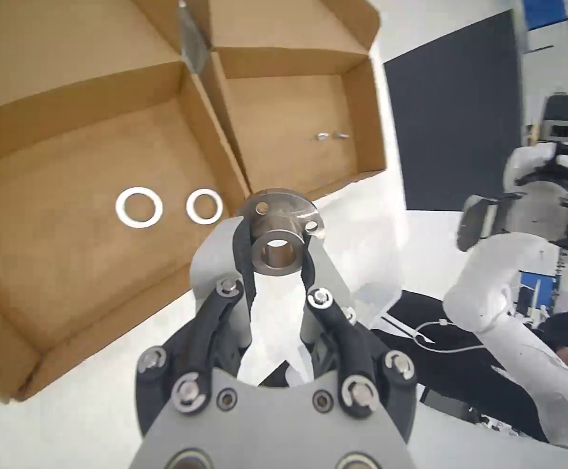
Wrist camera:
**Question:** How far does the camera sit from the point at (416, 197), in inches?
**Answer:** 47.3

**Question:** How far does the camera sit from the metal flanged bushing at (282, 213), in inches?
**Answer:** 4.9

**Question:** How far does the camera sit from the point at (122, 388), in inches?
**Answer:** 11.0

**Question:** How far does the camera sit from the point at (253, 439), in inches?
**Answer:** 1.9

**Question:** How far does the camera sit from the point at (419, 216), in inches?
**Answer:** 89.3

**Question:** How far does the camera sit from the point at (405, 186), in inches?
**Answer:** 48.3

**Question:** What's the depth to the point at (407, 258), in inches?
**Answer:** 86.5

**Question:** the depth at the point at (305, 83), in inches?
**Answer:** 16.2

